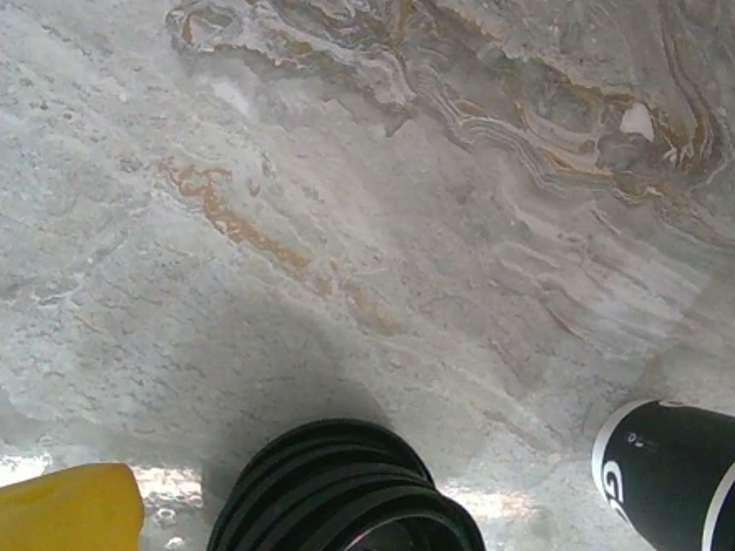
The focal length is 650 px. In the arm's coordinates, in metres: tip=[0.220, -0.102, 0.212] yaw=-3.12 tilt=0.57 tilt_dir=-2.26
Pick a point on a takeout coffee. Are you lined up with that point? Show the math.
Takeout coffee: pixel (694, 490)
Spot straight below the gripper: (282, 324)
Gap right in the image ~ 0.153 m
Gap up in the image ~ -0.066 m
Image right, in the arm's axes = (cos(yaw), sin(yaw)) = (cos(-3.12), sin(-3.12)) = (-1.000, -0.022)
Image up, in the arm's axes = (-sin(yaw), cos(yaw)) = (0.022, -1.000)
Move = gap right * image right + gap up * image up = 0.153 * (-1.000, -0.022) + (-0.066) * (0.022, -1.000) = (-0.154, 0.063) m
Goal = tip + move = (0.220, -0.102) + (-0.154, 0.063) = (0.066, -0.039) m
Distance to move = sqrt((-0.154)**2 + 0.063**2) = 0.166 m
Lined up (within 0.02 m)? 0.166 >= 0.02, so no
